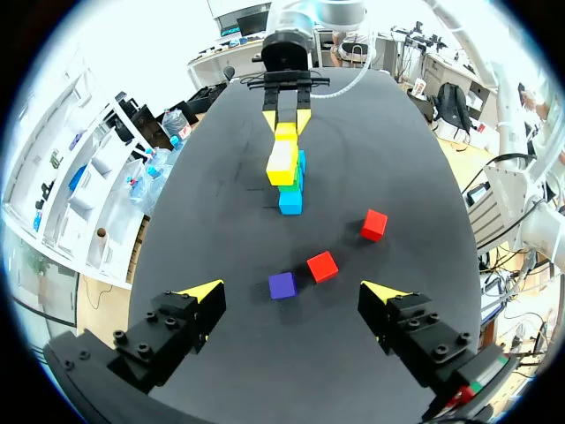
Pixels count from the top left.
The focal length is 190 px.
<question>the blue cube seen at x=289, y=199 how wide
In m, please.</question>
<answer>0.032 m</answer>
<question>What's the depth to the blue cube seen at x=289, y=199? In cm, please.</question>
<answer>27.3 cm</answer>
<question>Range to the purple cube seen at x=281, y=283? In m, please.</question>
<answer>0.221 m</answer>
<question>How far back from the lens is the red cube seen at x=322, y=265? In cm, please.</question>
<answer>22.5 cm</answer>
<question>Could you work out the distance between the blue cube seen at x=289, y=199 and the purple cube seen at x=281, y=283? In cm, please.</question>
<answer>12.0 cm</answer>
